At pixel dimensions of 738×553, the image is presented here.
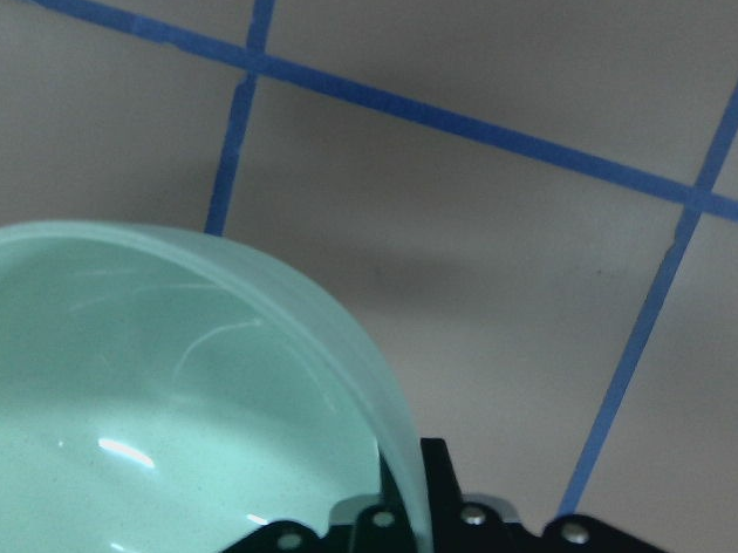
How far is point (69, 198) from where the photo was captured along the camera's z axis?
0.920ft

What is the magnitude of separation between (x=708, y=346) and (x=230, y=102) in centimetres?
27.8

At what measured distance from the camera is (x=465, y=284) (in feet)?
0.936

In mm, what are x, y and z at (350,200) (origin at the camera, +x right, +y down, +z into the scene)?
(-9, -39, 277)

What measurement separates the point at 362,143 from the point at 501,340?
0.416 feet

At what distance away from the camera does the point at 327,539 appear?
0.367 feet

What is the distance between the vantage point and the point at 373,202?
27.7cm

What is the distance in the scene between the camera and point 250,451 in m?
0.168

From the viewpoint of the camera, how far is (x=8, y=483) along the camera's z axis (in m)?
0.155

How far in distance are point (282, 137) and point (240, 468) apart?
16.5 centimetres

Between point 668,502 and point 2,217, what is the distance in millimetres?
397

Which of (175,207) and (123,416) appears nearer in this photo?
(123,416)

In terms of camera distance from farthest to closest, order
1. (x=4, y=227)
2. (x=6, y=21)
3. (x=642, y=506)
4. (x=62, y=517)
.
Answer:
(x=642, y=506) > (x=4, y=227) > (x=6, y=21) > (x=62, y=517)

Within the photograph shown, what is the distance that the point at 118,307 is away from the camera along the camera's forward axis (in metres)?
0.159

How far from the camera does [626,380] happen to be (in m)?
0.294

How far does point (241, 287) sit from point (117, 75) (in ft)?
0.647

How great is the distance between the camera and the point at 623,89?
26.2 centimetres

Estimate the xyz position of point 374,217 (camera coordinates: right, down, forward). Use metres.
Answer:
(0.003, -0.030, 0.279)

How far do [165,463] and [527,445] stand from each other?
20.7 cm

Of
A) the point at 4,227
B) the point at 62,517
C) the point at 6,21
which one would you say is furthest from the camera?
the point at 4,227

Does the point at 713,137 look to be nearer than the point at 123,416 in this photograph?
No

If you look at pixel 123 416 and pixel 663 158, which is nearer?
pixel 123 416

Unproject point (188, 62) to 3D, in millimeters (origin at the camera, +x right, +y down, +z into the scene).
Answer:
(-89, -105, 266)
